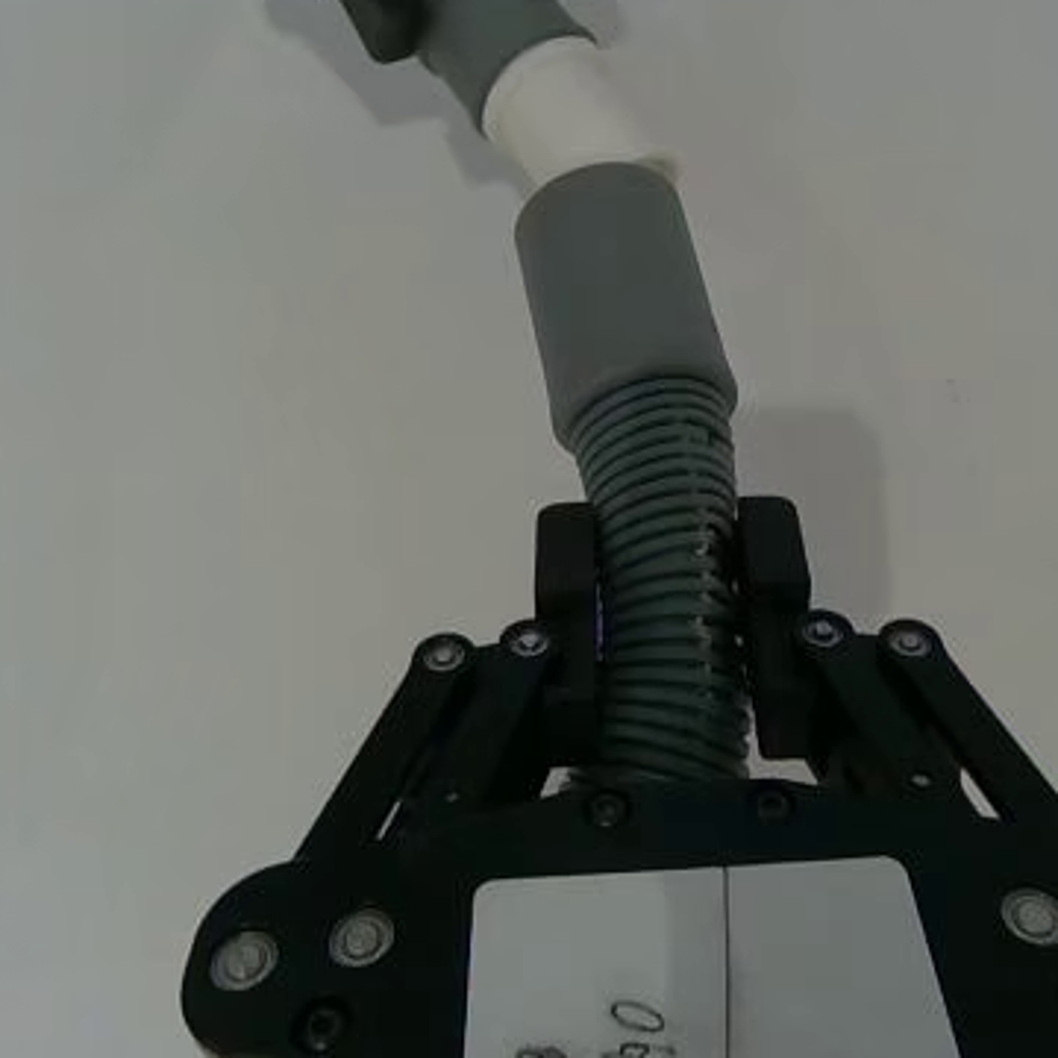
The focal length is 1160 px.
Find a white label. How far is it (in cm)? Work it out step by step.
Position in the image: (724, 1009)
Opposite edges: (471, 994), (938, 994)
Apparent span = 938 - 471 = 467 px
True span ≈ 4.1 cm
Distance from the camera = focal length * true span / apparent span = 1160 * 4.1 / 467 = 10.2 cm
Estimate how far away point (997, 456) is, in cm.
29.7
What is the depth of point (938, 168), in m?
0.342
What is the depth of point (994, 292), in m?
0.321
